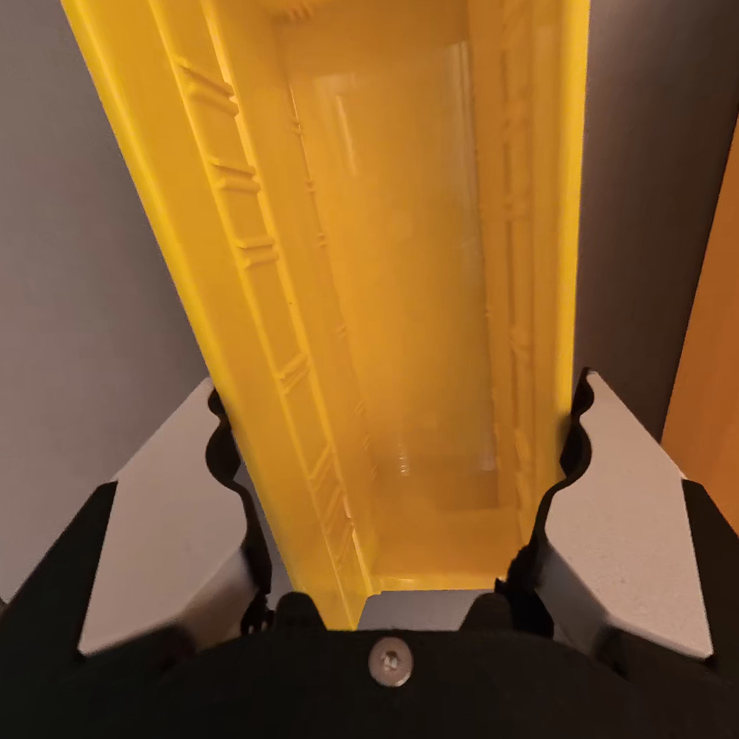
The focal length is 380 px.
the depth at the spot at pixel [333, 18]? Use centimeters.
Approx. 16.6 centimeters.

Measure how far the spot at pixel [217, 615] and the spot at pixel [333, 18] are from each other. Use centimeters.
Approx. 20.8 centimeters.

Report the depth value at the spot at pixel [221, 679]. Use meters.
Approx. 0.048 meters.

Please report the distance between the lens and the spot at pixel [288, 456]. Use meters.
Approx. 0.148 meters.

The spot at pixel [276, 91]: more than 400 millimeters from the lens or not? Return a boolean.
False

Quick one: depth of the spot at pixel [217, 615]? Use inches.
Approx. 2.5 inches.

